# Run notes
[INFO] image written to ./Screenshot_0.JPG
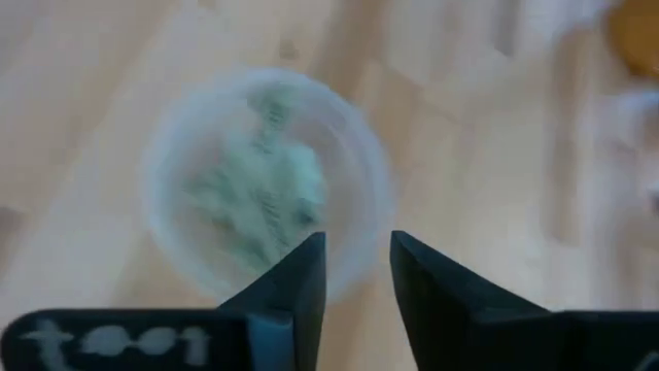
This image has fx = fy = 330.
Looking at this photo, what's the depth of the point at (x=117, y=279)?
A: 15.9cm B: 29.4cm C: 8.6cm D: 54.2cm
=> A
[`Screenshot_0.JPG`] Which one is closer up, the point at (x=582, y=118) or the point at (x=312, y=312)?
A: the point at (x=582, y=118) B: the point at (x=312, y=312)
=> B
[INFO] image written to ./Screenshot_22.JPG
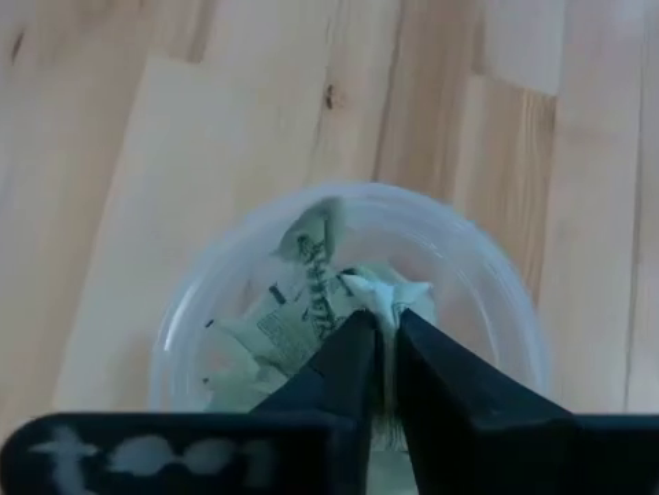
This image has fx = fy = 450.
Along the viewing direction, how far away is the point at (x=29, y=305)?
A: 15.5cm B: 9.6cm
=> A
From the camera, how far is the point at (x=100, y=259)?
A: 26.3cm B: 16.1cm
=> B
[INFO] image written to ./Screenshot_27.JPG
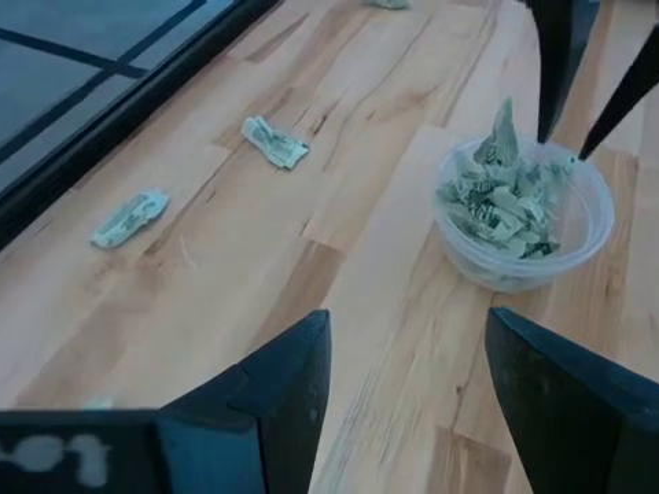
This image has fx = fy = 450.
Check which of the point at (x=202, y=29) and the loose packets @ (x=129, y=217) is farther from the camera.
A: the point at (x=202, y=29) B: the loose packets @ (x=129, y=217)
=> A
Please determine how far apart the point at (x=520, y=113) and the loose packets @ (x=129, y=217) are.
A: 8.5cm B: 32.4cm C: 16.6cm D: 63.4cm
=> B
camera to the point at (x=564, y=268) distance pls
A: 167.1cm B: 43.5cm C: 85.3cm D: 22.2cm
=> D
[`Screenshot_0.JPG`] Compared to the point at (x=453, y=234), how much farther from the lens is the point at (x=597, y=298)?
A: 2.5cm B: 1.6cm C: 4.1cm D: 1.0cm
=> C
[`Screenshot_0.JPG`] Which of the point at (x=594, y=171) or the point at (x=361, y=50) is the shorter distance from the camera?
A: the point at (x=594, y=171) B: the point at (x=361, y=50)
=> B
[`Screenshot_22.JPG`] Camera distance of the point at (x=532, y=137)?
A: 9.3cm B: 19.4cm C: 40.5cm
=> B
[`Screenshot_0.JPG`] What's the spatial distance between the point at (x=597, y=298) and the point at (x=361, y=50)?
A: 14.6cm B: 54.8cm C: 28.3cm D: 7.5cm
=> C
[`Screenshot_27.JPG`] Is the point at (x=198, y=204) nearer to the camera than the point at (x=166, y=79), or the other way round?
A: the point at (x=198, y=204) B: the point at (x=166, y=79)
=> A
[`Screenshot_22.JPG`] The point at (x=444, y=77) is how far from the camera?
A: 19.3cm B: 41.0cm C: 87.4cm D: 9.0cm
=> A
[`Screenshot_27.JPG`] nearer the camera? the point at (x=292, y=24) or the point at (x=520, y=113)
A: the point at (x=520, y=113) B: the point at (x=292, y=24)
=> A
